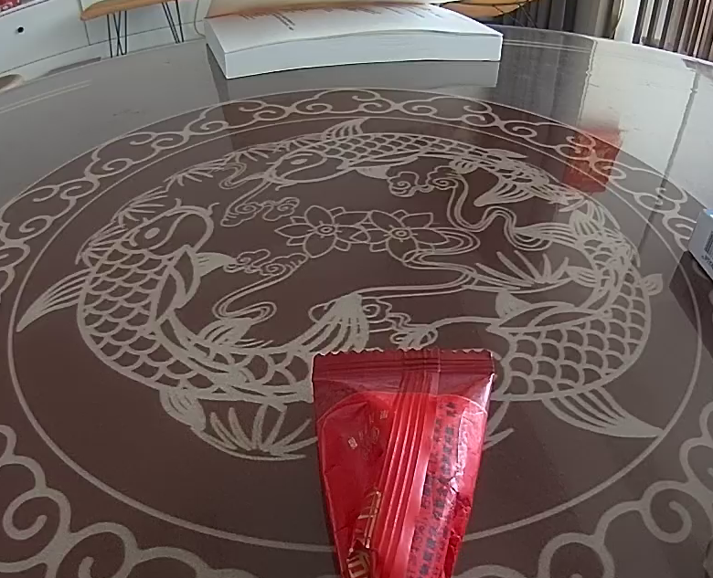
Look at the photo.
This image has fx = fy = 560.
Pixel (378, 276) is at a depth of 189mm.
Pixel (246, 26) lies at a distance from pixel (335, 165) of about 215mm.
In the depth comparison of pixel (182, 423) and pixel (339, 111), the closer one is pixel (182, 423).
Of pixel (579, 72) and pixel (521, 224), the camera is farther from pixel (579, 72).
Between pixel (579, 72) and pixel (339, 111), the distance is 234mm.
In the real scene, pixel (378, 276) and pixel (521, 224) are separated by 70mm, point to point.
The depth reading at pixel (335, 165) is 253mm.
